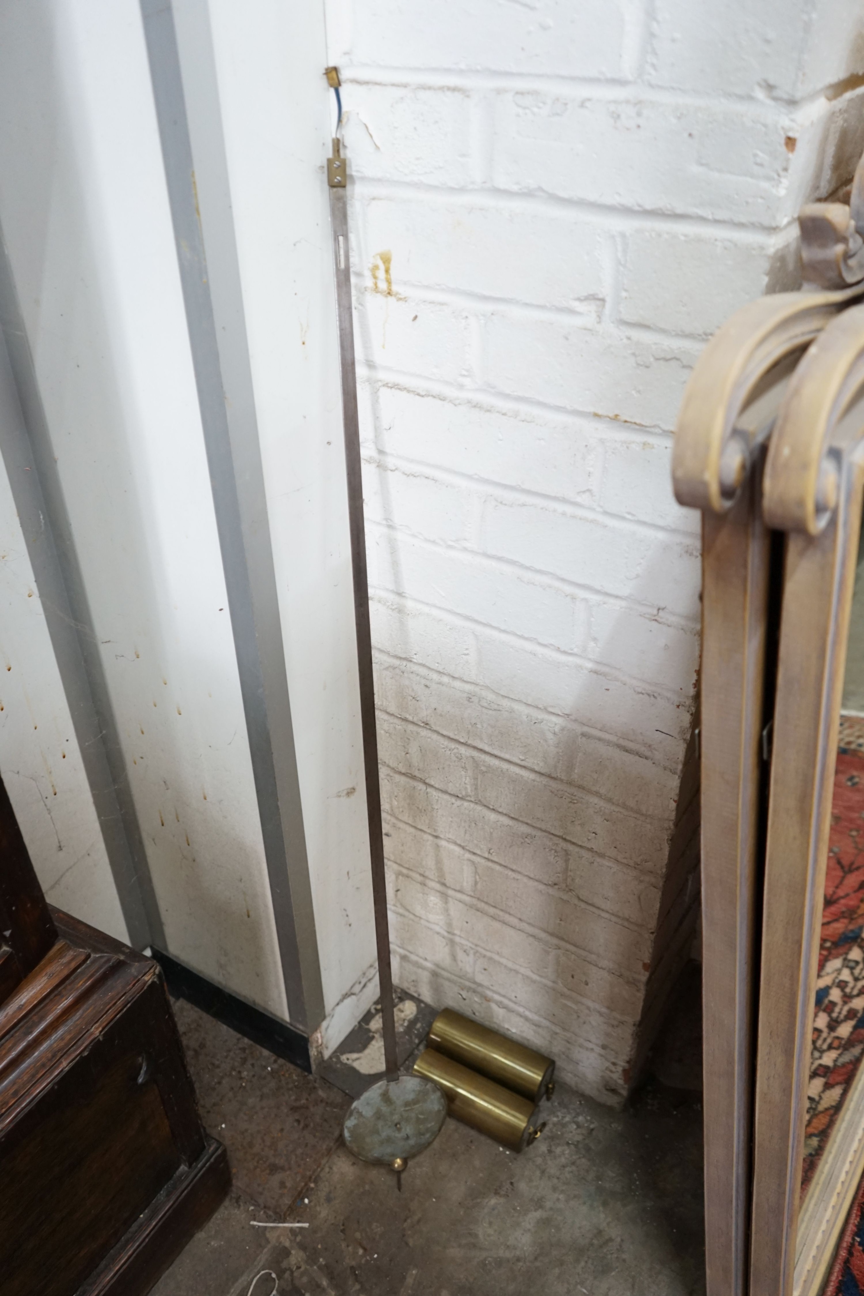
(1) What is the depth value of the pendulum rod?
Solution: 1.09 m.
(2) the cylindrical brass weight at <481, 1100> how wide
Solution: 0.05 m.
